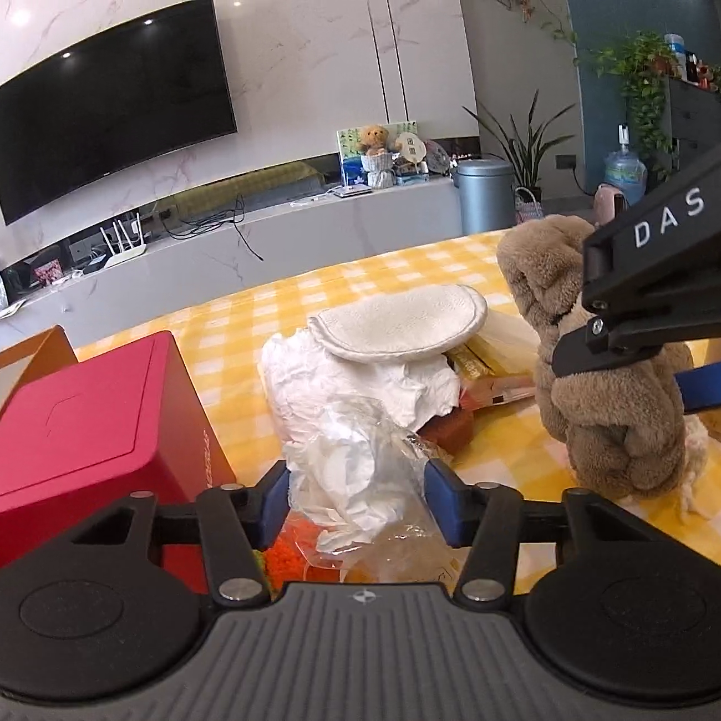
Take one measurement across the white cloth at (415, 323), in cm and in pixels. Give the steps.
Real size: about 11.6 cm
Opposite edges: (320, 342), (487, 310)
Size in pixels = sqrt((487 - 320)^2 + (342 - 310)^2) = 170 px
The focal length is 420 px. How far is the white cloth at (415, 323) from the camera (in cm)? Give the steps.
Distance from the camera = focal length * real size / size in pixels = 420 * 11.6 / 170 = 28.7 cm
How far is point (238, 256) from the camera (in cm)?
153.6
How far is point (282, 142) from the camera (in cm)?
157.2
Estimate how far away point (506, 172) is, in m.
1.44
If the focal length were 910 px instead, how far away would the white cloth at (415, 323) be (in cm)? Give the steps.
Distance from the camera = focal length * real size / size in pixels = 910 * 11.6 / 170 = 62.1 cm
